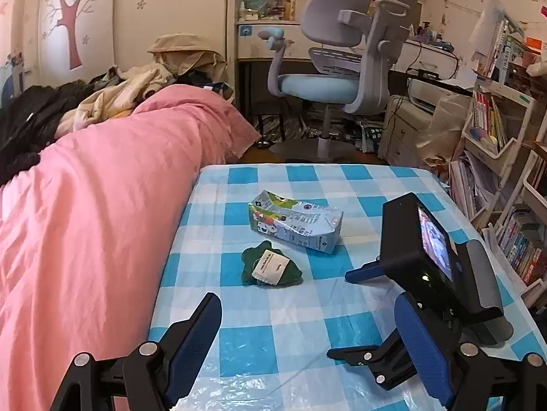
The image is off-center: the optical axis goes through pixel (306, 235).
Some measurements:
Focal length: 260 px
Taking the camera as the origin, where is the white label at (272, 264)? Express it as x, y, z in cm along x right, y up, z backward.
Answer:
-3.9, -4.2, -29.1
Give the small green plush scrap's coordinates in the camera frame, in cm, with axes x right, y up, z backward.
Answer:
-6.5, -3.2, -29.8
